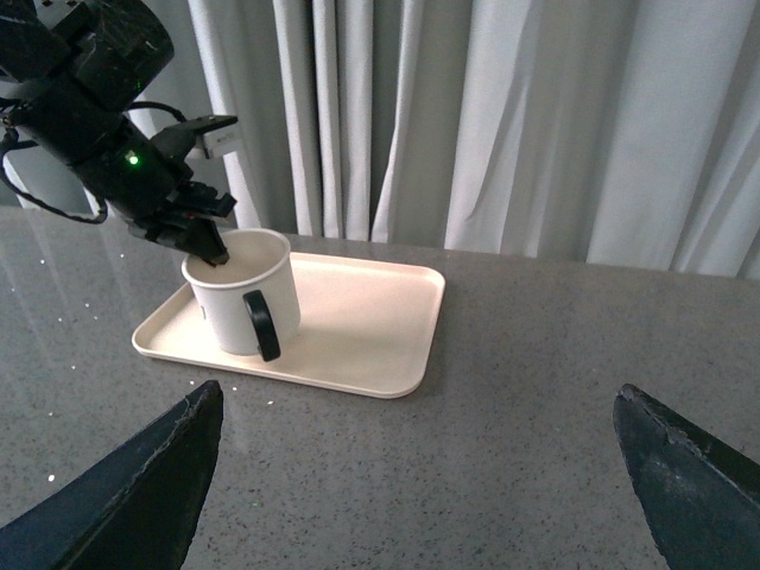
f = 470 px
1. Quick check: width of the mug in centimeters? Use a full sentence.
For the mug, the width is 9.1 cm.
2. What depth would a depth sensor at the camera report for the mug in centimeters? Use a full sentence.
The mug lies at roughly 40.3 cm from the camera.
